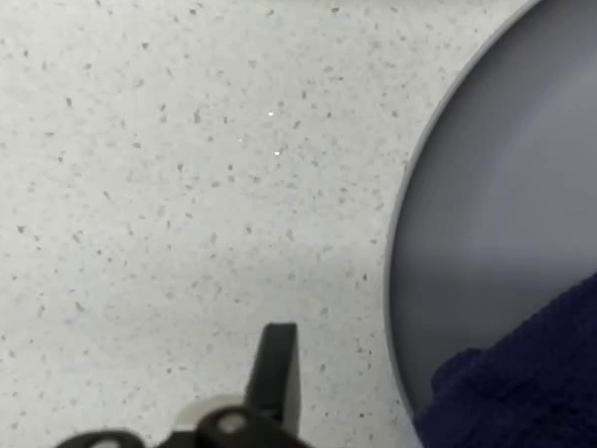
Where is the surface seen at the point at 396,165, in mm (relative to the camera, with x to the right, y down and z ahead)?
(38, -22, 275)

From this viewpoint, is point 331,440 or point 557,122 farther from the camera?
point 331,440

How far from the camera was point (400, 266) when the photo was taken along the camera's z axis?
0.885ft

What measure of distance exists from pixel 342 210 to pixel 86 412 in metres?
0.14

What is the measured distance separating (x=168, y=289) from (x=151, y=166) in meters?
0.05

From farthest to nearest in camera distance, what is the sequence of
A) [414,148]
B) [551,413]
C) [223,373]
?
[223,373] → [414,148] → [551,413]

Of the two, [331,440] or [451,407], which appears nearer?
[451,407]

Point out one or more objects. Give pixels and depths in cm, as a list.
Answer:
- counter [142, 167]: 28.3 cm

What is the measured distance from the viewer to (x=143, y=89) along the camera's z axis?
0.28 metres

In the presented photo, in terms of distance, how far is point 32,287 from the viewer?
297mm

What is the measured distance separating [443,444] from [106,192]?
15.9 centimetres

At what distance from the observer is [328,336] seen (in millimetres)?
292

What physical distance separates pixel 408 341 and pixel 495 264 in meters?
0.04

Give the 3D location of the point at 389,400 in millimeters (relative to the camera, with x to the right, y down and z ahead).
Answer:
(38, 74, 296)

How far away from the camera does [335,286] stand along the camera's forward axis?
287mm

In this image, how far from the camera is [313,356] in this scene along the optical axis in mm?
294

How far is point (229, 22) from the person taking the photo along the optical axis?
0.881 ft

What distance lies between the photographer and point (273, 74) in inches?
10.67
